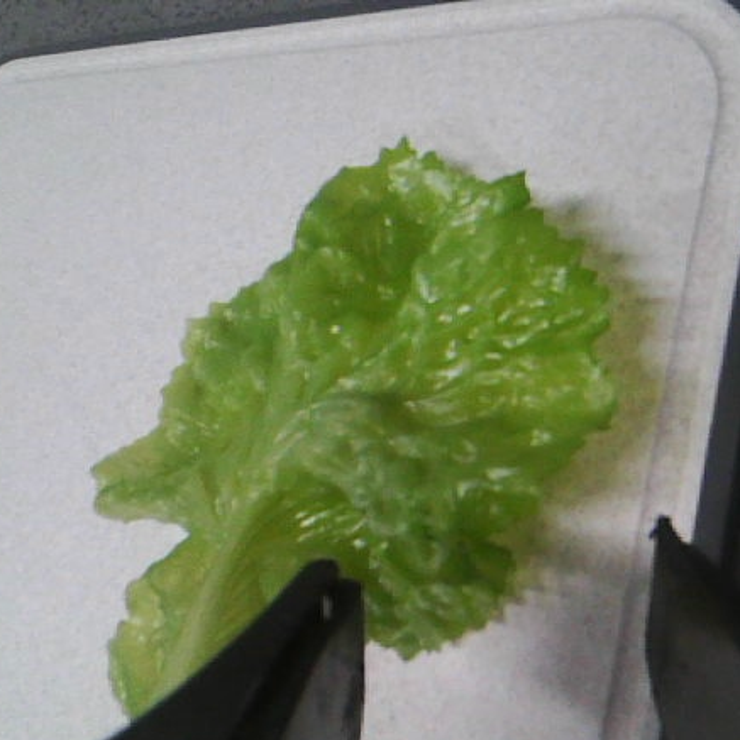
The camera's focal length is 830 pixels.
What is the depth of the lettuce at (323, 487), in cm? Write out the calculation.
True span ≈ 13.6 cm
Endpoints: (118, 695), (568, 240)
Span in the image = √((568 − 118)² + (695 − 240)²) = 640 px
Depth = focal length × true span ÷ span in the image = 830 × 13.6 ÷ 640 = 17.6 cm
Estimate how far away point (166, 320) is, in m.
0.232
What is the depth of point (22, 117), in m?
0.295
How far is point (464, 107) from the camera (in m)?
0.210
